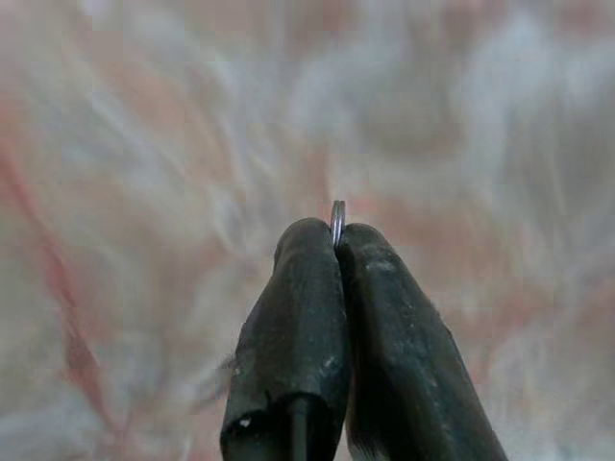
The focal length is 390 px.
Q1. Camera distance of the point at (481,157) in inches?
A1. approximately 8.9 in

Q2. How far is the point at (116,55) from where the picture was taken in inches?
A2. approximately 6.1 in

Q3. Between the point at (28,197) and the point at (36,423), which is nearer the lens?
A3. the point at (28,197)

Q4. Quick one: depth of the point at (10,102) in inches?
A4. approximately 6.3 in

